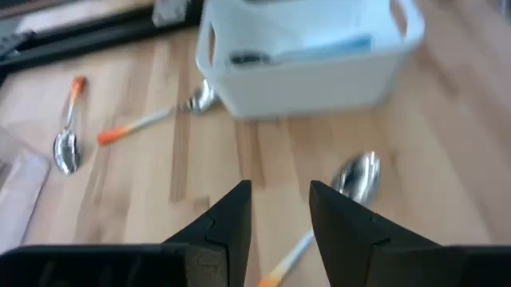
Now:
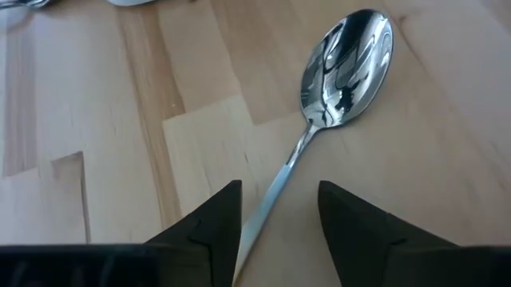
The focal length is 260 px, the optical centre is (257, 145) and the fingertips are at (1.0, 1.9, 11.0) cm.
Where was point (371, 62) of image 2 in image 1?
[364, 183]
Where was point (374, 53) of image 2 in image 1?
[364, 179]
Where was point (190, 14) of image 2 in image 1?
[275, 132]
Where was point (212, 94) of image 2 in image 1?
[281, 178]
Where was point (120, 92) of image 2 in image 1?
[232, 168]
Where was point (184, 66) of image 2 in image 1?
[268, 160]
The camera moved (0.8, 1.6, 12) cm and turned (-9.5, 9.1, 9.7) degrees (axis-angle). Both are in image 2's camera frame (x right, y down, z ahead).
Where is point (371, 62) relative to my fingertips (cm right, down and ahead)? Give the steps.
Match in image 1: (364, 183)
Lens distortion: small
With the camera's turn undone = (364, 183) rotated by (9.5, -9.1, -9.7) degrees = (319, 125)
Parallax in y = 125 - 62 = 63 px
Pixels from centre = 125 - 145 = -20 px
Depth = (focal length * move down - pixels from centre * move ahead) / parallax = (260 * 1.6 - (-20) * 12) / 63 = (416 - (-240)) / 63 = 656 / 63 = 10.4 cm
Right of the camera = (x - centre x) * depth / focal length = (371 - 257) * 10.4 / 260 = 4.6 cm
Down from the camera = (y - centre y) * depth / focal length = (62 - 145) * 10.4 / 260 = -3.3 cm
From the fingertips = (right, down, depth) - fingertips = (4.6, -3.3, 10.4) - (1.0, 1.9, 11.0) = (3.6, -5.2, -0.6) cm
If I closed now, would that point be between the fingertips? no
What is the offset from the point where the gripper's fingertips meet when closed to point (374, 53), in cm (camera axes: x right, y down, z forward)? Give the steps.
Match in image 1: (364, 179)
Lens distortion: small
With the camera's turn undone = (364, 179) rotated by (9.5, -9.1, -9.7) degrees = (319, 121)
Parallax in y = 121 - 53 = 68 px
Pixels from centre = 121 - 145 = -24 px
Depth = (focal length * move down - pixels from centre * move ahead) / parallax = (260 * 1.6 - (-24) * 12) / 68 = (416 - (-288)) / 68 = 704 / 68 = 10.4 cm
Right of the camera = (x - centre x) * depth / focal length = (374 - 257) * 10.4 / 260 = 4.7 cm
Down from the camera = (y - centre y) * depth / focal length = (53 - 145) * 10.4 / 260 = -3.7 cm
From the fingertips = (right, down, depth) - fingertips = (4.7, -3.7, 10.4) - (1.0, 1.9, 11.0) = (3.7, -5.6, -0.6) cm
If I closed now, would that point be between the fingertips? no
